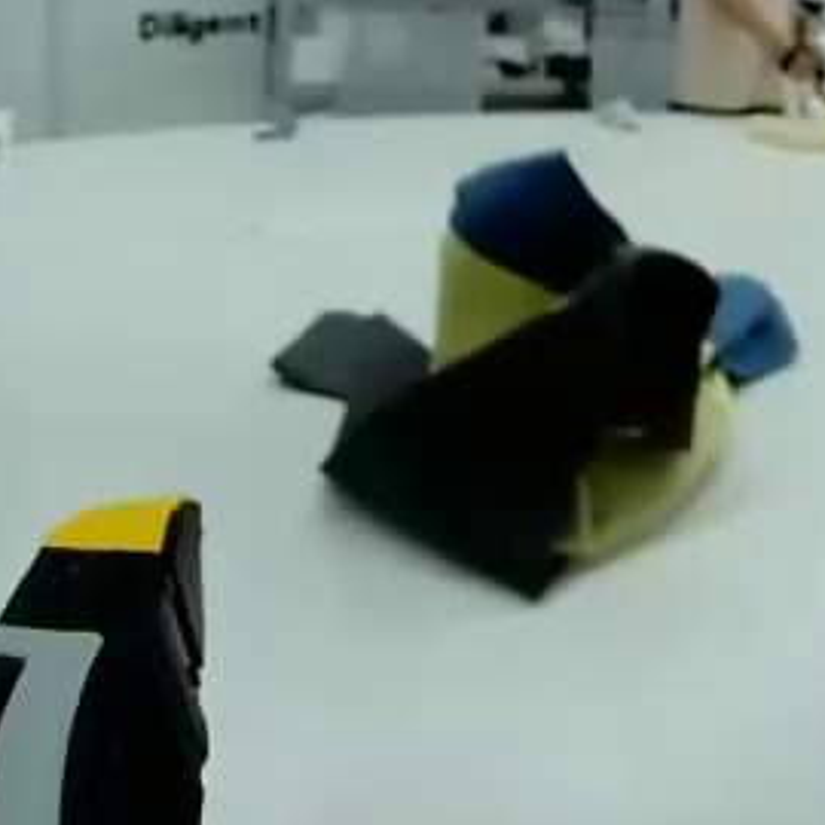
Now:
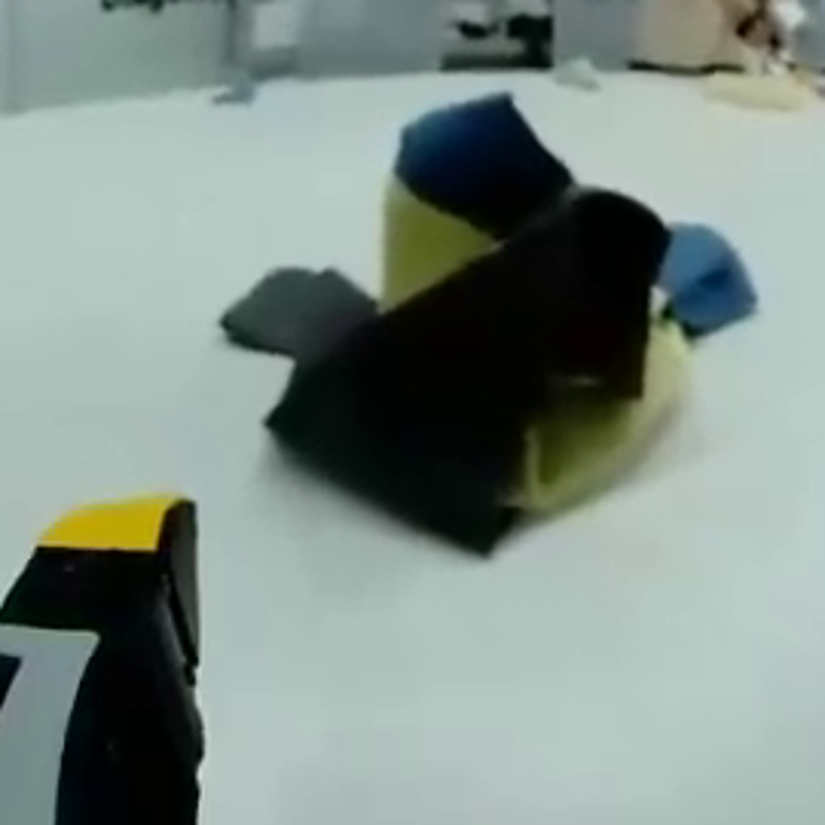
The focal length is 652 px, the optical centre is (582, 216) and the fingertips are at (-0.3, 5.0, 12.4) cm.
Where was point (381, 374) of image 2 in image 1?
[434, 421]
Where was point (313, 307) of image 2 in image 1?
[363, 351]
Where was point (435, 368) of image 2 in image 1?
[492, 419]
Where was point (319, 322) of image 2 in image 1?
[370, 367]
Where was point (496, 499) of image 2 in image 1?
[548, 545]
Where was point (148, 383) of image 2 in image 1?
[196, 420]
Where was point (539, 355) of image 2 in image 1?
[591, 409]
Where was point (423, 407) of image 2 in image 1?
[478, 457]
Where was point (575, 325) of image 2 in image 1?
[627, 379]
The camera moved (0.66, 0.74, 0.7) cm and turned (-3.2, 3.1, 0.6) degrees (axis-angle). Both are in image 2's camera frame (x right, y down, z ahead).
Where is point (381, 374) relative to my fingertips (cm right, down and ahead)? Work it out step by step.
Match in image 1: (434, 421)
Lens distortion: too large to triangulate
Depth ≈ 20.7 cm
Right of the camera ≈ -6.7 cm
Down from the camera ≈ 5.3 cm
Offset = (right, down, depth) - fingertips = (-6.7, 5.3, 20.7) - (-0.3, 5.0, 12.4) = (-6.4, 0.3, 8.3) cm
Is that point where the fingertips would close? no
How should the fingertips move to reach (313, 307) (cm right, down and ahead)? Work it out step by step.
Match in image 1: (363, 351)
Lens distortion: too large to triangulate
Depth ≈ 32.8 cm
Right of the camera ≈ -14.5 cm
Down from the camera ≈ 4.9 cm
Offset = (right, down, depth) - fingertips = (-14.5, 4.9, 32.8) - (-0.3, 5.0, 12.4) = (-14.2, -0.1, 20.4) cm
Is that point where the fingertips would close? no
